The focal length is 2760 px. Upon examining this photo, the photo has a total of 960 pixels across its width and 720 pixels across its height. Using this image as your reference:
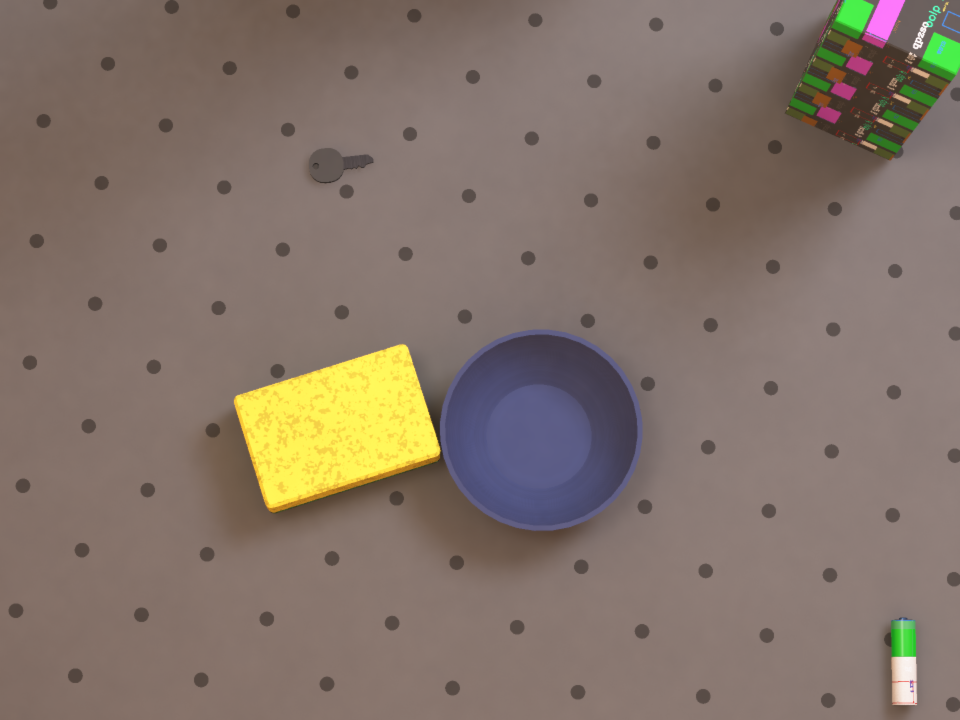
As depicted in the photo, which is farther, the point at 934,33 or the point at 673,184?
the point at 673,184

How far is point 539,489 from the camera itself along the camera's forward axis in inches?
64.57

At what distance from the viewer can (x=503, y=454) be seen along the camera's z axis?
1.64 meters

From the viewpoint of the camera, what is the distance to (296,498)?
5.266 ft

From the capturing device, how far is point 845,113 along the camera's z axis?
1.62 meters

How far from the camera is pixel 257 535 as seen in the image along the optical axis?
1638mm

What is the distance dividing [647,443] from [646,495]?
0.102 feet

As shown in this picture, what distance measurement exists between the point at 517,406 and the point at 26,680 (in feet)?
1.09

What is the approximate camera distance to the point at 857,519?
1646mm

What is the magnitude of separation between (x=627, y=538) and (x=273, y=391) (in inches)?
8.96

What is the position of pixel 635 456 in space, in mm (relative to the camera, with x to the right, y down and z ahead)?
(91, 56, 1611)

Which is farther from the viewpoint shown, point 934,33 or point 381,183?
point 381,183

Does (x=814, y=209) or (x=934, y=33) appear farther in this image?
(x=814, y=209)

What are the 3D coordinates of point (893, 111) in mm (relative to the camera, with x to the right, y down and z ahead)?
(236, -142, 1580)

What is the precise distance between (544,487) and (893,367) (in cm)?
22.3

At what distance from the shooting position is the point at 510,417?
64.84 inches

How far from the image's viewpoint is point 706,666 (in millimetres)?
1631
